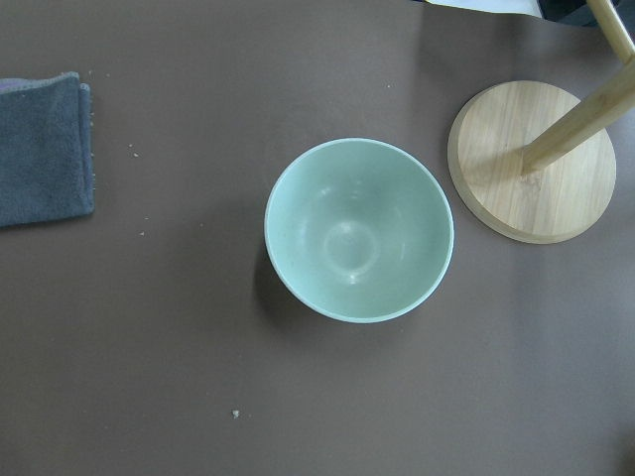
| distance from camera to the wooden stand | 38 cm |
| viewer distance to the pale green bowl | 37 cm |
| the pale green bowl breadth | 13 cm |
